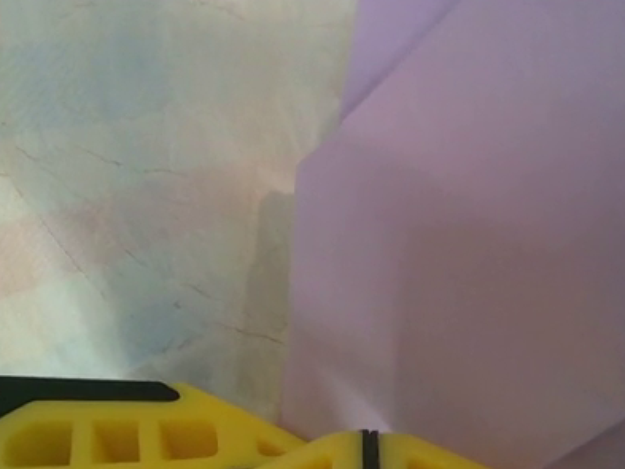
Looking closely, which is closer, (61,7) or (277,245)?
(277,245)

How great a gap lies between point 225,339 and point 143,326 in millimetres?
37

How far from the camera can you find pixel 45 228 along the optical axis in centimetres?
19.4

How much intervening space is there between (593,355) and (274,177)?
59 mm

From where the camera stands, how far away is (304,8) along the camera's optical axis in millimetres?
92

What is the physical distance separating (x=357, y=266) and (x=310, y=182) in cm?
1.6

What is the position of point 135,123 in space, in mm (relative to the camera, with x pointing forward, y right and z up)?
(137, -38, 24)

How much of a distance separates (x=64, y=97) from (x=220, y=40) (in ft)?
0.222

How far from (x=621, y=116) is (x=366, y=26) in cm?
3.7

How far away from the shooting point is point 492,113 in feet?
0.245

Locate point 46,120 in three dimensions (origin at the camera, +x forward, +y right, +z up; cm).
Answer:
(17.0, -7.0, 3.0)

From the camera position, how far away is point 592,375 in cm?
7.5

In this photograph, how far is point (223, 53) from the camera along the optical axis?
109mm

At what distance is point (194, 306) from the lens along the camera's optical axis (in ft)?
0.465

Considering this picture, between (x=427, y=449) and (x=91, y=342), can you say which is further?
(x=91, y=342)

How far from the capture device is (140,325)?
6.48 inches

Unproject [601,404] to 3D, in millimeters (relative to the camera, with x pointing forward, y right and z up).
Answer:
(75, 36, -21)

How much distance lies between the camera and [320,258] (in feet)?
0.347

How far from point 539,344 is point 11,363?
245 millimetres

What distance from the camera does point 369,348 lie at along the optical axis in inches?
4.07

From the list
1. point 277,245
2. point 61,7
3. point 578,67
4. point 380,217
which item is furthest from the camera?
point 61,7

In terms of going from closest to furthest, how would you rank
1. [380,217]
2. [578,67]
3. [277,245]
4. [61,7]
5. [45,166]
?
[578,67] < [380,217] < [277,245] < [61,7] < [45,166]
